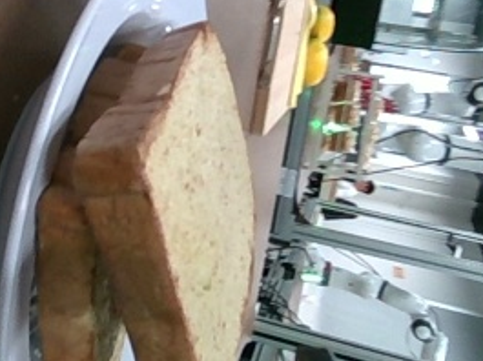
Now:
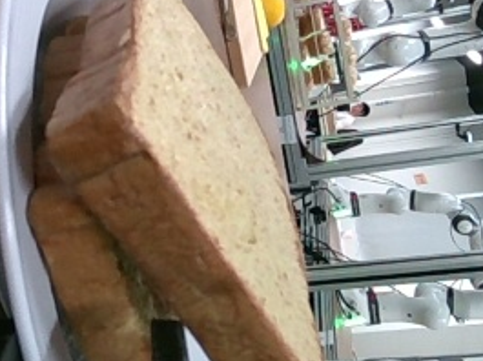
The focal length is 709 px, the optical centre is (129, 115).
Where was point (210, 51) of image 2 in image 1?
[233, 112]
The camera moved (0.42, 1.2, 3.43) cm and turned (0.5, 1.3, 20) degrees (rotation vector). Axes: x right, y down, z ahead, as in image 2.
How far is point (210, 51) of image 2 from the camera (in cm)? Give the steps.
Same point in image 1: (233, 112)
Lens distortion: small
Corrected for the turn = (233, 112) rotated by (-0.5, -1.3, -20) degrees = (211, 86)
Disparity in y = 86 - 51 = 35 px
Pixels from centre = 86 - 115 = -29 px
Depth = (focal length * move down - pixels from centre * move ahead) / disparity = (709 * 1.2 - (-29) * 3.43) / 35 = (850.8 - (-99.47)) / 35 = 950.27 / 35 = 27.2 cm
